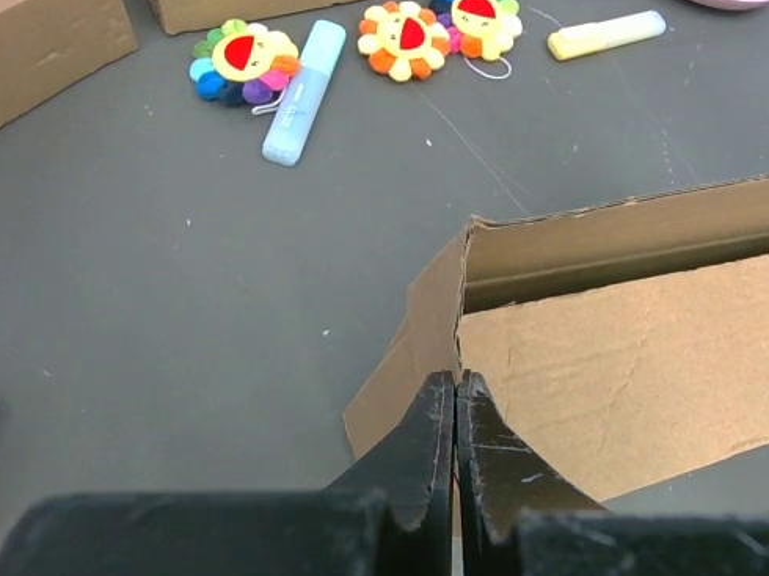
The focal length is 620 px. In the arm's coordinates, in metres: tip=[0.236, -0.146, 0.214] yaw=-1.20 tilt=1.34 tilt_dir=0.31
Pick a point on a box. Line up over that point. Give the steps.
Box: pixel (35, 19)
Spot straight below the gripper: (368, 509)
Gap right in the picture ≈ -0.209 m
Gap up in the picture ≈ 0.242 m
Picture right, in the arm's axes = (cos(yaw), sin(yaw)) = (cos(-1.20), sin(-1.20)) = (0.362, -0.932)
Picture up, in the arm's axes = (-sin(yaw), cos(yaw)) = (0.932, 0.362)
Move = gap right · picture right + gap up · picture up = -0.209 · (0.362, -0.932) + 0.242 · (0.932, 0.362) = (0.150, 0.282) m
Target = tip + move = (0.236, -0.146) + (0.150, 0.282) = (0.386, 0.136) m
Distance to move = √(0.150² + 0.282²) = 0.319 m
Already lined up (within 0.02 m)? 0.319 ≥ 0.02, so no
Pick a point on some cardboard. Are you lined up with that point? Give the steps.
Cardboard: pixel (653, 339)
Spot straight below the gripper: (368, 509)
Gap right in the picture ≈ 0.066 m
Gap up in the picture ≈ 0.027 m
Picture right, in the arm's axes = (cos(yaw), sin(yaw)) = (cos(-1.20), sin(-1.20)) = (0.362, -0.932)
Picture up, in the arm's axes = (-sin(yaw), cos(yaw)) = (0.932, 0.362)
Move = gap right · picture right + gap up · picture up = 0.066 · (0.362, -0.932) + 0.027 · (0.932, 0.362) = (0.049, -0.052) m
Target = tip + move = (0.236, -0.146) + (0.049, -0.052) = (0.285, -0.198) m
Distance to move = √(0.049² + (-0.052)²) = 0.071 m
Lined up (within 0.02 m)? 0.071 ≥ 0.02, so no
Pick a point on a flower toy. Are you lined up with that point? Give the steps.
Flower toy: pixel (405, 43)
Spot straight below the gripper: (368, 509)
Gap right in the picture ≈ 0.000 m
Gap up in the picture ≈ 0.315 m
Picture right, in the arm's axes = (cos(yaw), sin(yaw)) = (cos(-1.20), sin(-1.20)) = (0.362, -0.932)
Picture up, in the arm's axes = (-sin(yaw), cos(yaw)) = (0.932, 0.362)
Move = gap right · picture right + gap up · picture up = 0.000 · (0.362, -0.932) + 0.315 · (0.932, 0.362) = (0.294, 0.114) m
Target = tip + move = (0.236, -0.146) + (0.294, 0.114) = (0.530, -0.032) m
Distance to move = √(0.294² + 0.114²) = 0.315 m
Lined up (within 0.02 m)? 0.315 ≥ 0.02, so no
